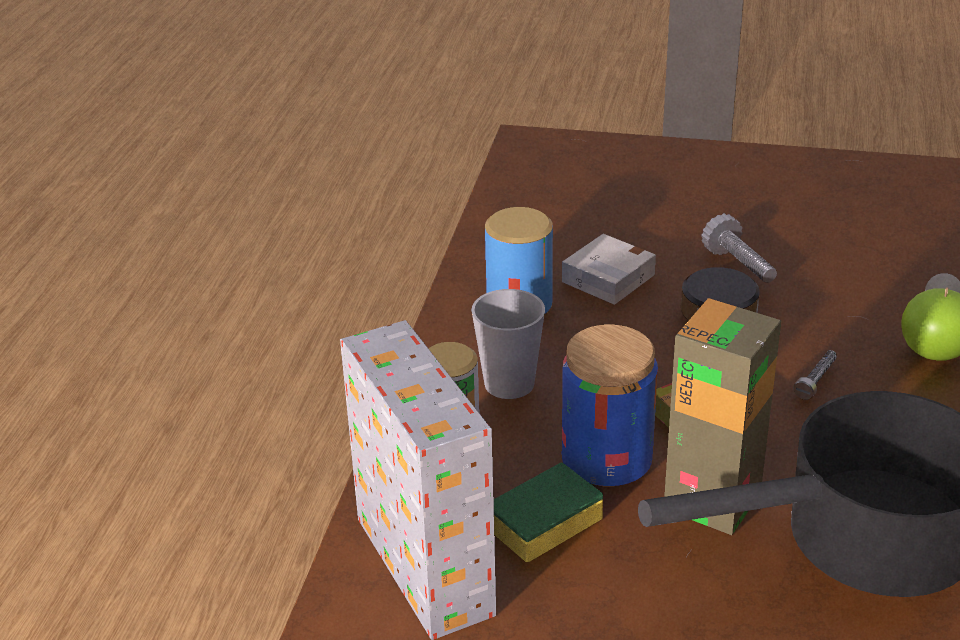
the can at 520,252 ↔ the jar at 609,404 distance: 0.29 meters
width across the box at 608,268: 0.09 meters
the jar at 609,404 width across: 0.09 meters
estimated depth of the jar at 609,404: 1.27 meters
longest side of the jar at 609,404: 0.15 meters
dist the box at 608,268 to the bolt at 809,382: 0.28 meters
